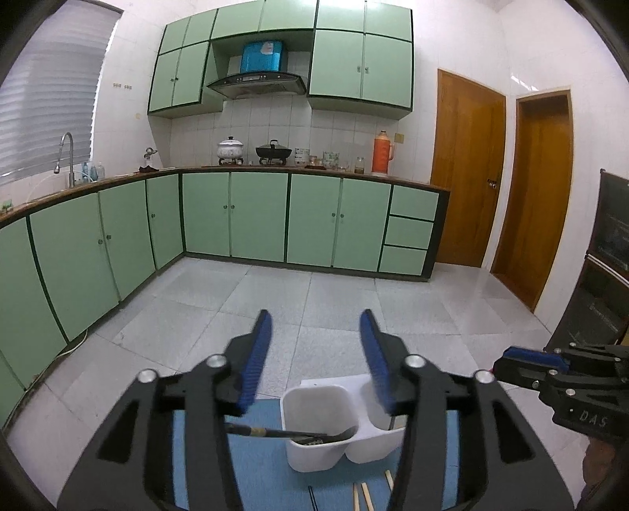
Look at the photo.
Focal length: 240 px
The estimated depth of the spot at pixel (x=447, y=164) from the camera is 2.00 m.
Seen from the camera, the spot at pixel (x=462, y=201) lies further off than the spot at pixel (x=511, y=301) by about 0.47 m.
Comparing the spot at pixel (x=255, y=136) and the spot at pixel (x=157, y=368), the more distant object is the spot at pixel (x=255, y=136).
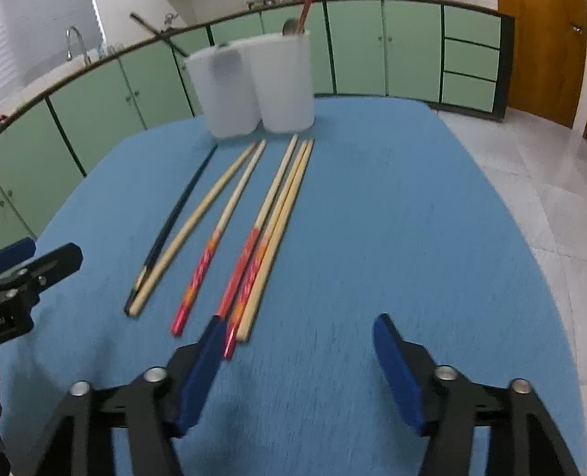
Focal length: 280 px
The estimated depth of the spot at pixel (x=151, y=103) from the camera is 1.44 m.
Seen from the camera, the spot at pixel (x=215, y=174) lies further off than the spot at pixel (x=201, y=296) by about 0.11 m.
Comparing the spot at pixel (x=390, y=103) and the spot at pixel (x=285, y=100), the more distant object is the spot at pixel (x=390, y=103).
